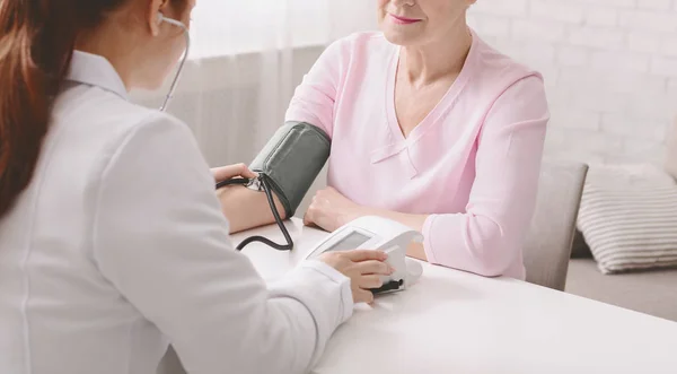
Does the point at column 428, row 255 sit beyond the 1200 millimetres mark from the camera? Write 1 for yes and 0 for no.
1
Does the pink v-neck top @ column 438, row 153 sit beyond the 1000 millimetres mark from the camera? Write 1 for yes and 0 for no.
1
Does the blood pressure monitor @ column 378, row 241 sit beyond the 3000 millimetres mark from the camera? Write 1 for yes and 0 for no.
0
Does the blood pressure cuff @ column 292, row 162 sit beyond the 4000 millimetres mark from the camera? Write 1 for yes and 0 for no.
0
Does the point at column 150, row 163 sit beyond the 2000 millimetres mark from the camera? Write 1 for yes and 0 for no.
0
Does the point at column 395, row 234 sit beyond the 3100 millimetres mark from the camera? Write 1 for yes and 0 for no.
0
